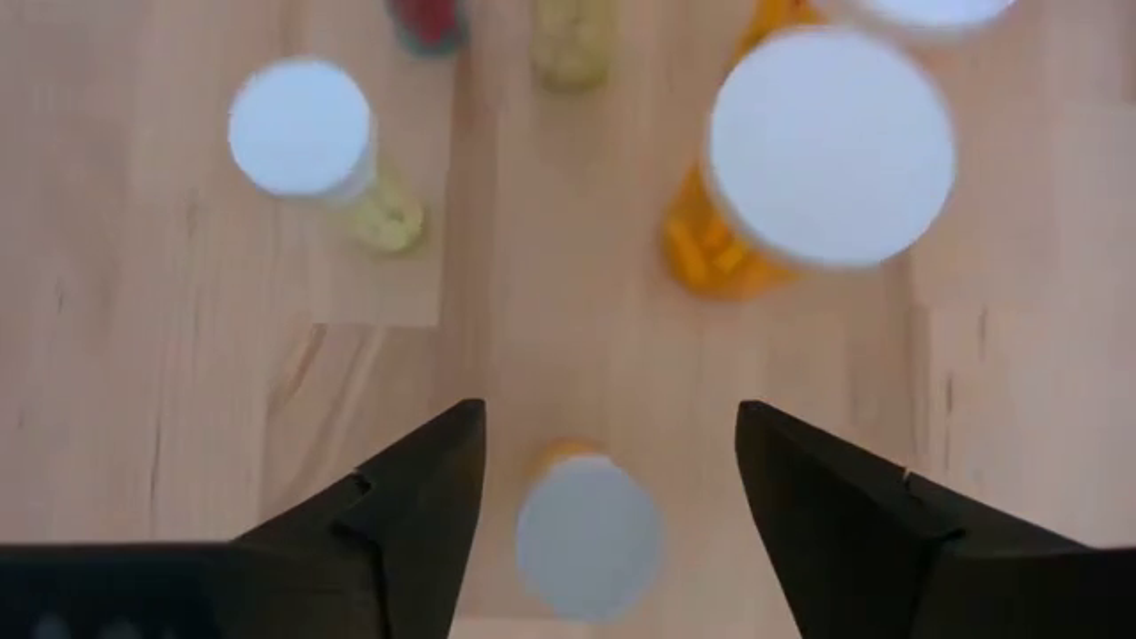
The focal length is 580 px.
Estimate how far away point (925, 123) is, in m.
0.106
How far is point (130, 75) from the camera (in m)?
0.167
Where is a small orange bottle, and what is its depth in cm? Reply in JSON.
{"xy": [590, 536], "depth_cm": 10.2}
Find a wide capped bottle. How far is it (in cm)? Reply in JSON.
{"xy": [831, 144], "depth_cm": 10.4}
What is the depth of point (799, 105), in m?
0.104
